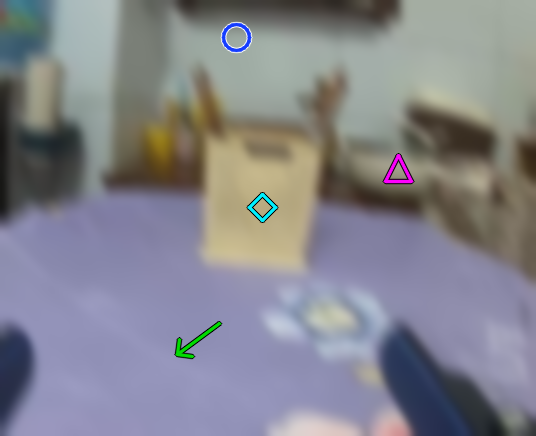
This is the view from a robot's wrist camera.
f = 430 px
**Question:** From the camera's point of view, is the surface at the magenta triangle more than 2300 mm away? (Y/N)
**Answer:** N

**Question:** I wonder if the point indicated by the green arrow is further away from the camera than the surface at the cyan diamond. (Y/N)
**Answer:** N

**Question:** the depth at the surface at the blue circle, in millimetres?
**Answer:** 1368

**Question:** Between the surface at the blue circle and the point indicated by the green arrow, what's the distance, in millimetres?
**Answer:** 1269

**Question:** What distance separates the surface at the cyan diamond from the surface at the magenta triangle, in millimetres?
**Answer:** 564

